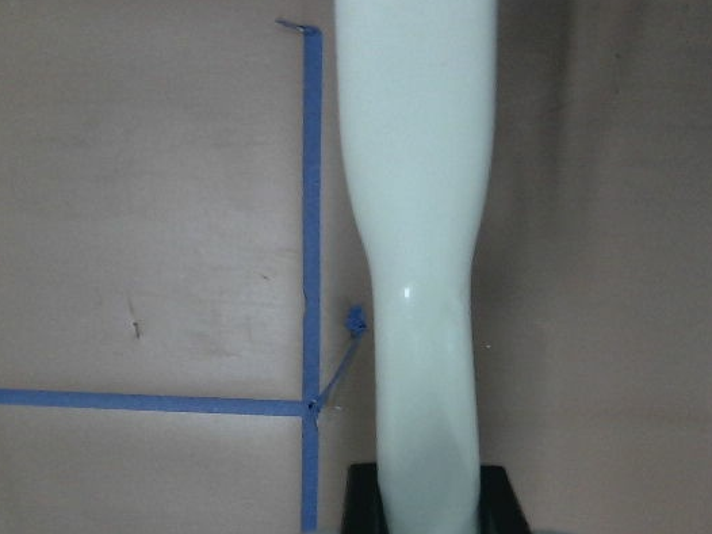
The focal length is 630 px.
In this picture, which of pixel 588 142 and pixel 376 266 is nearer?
pixel 376 266

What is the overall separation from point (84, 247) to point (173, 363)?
8.4 cm

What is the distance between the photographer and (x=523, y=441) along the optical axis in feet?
1.212

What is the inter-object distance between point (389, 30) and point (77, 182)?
270mm

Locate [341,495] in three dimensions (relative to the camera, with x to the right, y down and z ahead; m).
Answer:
(-0.009, 0.140, 0.385)

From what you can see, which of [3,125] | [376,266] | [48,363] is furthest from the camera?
[48,363]

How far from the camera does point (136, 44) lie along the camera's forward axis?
344 millimetres

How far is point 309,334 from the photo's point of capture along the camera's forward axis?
36.6cm

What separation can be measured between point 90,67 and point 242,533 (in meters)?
0.288

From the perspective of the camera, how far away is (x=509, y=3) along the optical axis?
32.7cm

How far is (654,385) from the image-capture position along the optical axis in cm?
35.8

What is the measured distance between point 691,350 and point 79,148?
0.364 metres

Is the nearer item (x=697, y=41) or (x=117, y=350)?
(x=697, y=41)

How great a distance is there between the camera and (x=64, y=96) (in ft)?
1.155

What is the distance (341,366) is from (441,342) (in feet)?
0.759

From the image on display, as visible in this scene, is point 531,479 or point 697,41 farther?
point 531,479

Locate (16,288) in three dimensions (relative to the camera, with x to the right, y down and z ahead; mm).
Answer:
(-196, 12, 374)

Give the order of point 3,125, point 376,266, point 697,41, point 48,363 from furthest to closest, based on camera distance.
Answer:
point 48,363
point 3,125
point 697,41
point 376,266

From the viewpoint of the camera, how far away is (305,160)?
1.145 ft

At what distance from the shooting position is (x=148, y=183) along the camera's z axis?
1.172 ft

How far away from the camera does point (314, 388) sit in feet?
1.222

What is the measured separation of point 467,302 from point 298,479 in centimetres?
27.3

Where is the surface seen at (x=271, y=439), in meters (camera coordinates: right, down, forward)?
(-0.051, 0.104, 0.381)
